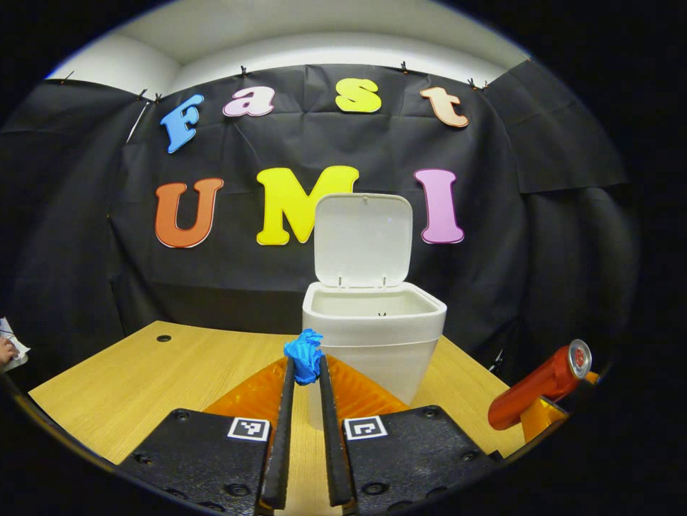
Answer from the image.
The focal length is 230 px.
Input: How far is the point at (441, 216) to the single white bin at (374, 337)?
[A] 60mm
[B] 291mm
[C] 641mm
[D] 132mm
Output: [C] 641mm
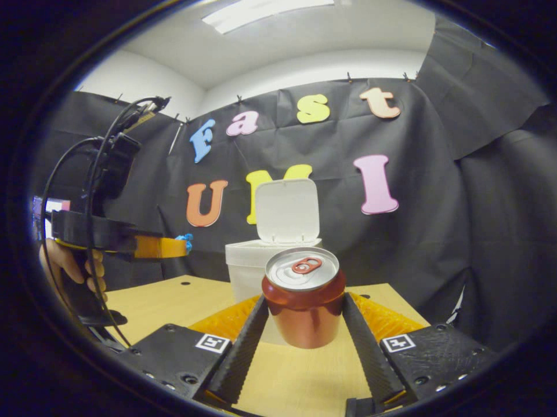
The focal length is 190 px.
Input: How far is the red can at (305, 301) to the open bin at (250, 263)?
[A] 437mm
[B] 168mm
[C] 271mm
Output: [C] 271mm
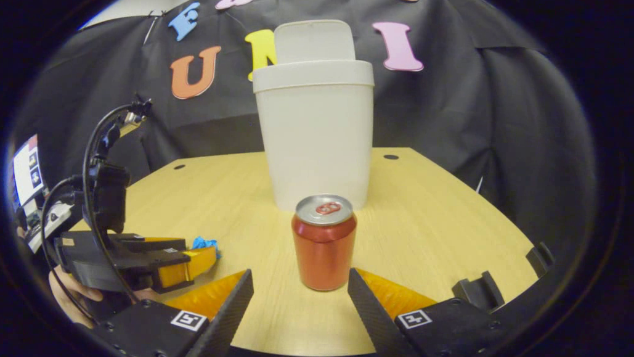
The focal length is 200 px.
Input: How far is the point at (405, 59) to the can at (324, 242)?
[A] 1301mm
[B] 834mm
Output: [B] 834mm
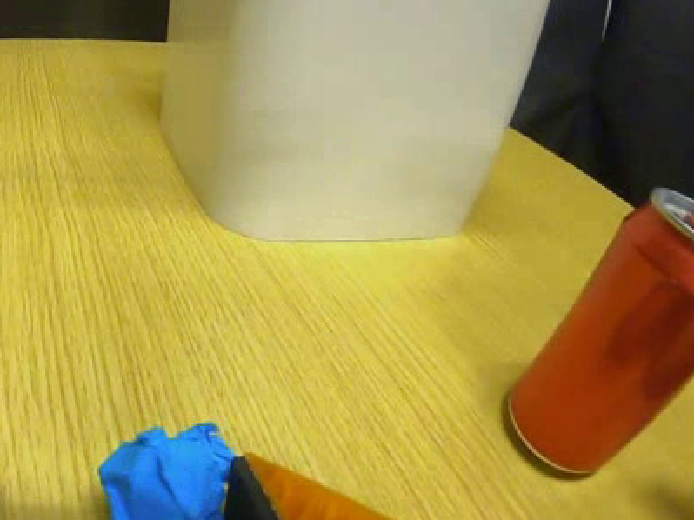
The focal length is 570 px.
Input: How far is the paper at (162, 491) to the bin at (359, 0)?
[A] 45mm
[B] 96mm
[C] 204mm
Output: [C] 204mm
